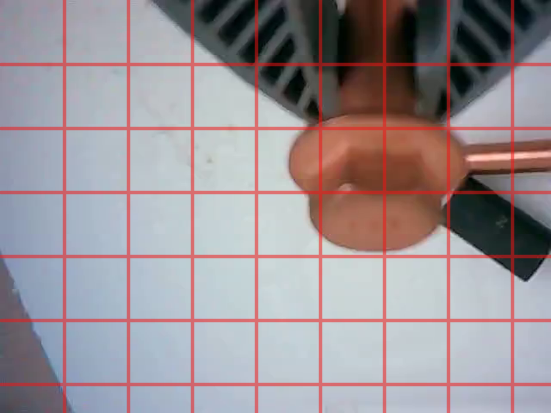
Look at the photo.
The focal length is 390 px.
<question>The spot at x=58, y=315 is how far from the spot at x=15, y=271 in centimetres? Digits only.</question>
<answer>3.7</answer>
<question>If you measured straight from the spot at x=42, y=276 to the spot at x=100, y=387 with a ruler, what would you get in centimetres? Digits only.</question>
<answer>7.4</answer>
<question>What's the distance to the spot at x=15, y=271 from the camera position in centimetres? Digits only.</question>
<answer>23.3</answer>
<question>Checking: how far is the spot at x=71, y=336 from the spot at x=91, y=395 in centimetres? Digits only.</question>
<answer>3.5</answer>
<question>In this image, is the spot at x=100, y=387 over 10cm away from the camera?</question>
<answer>yes</answer>
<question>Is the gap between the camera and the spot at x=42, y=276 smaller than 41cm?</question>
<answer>yes</answer>
